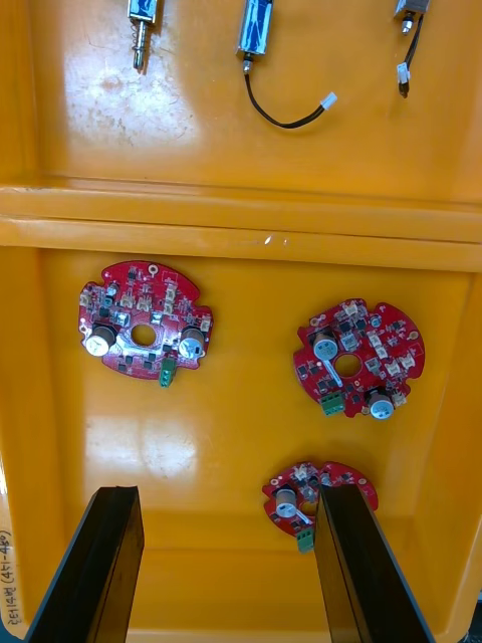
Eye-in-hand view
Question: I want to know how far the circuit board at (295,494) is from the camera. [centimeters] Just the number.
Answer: 32.2

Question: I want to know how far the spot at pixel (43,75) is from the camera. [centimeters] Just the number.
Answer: 23.5

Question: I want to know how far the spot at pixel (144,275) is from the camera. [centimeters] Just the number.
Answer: 25.9

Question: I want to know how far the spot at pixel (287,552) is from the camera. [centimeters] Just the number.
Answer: 35.0

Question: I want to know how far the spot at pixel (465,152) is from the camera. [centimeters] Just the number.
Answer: 25.3

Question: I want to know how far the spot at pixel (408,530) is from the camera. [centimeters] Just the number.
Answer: 34.5

